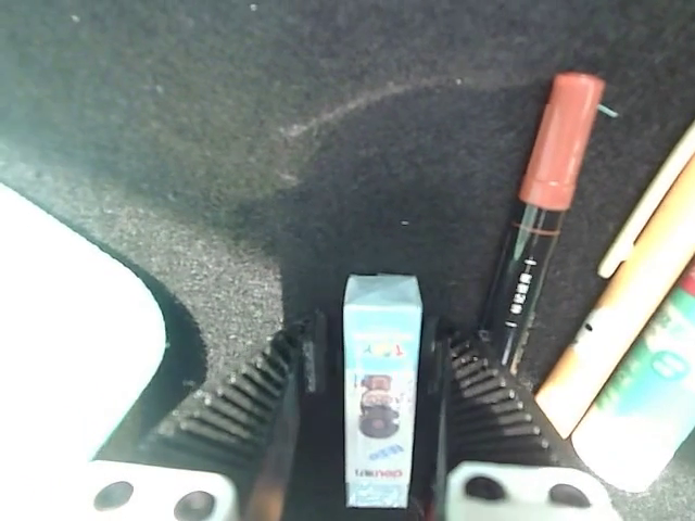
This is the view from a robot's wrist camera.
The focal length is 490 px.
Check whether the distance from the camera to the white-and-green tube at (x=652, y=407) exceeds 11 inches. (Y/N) N.
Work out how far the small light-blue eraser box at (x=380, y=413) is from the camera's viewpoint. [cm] 11.9 centimetres.
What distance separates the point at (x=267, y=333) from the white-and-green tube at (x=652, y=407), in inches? 3.7 inches.
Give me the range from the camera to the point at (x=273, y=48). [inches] 3.8 inches.
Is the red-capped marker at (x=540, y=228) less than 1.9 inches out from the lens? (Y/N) N.
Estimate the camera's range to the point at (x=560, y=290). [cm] 11.9 centimetres.
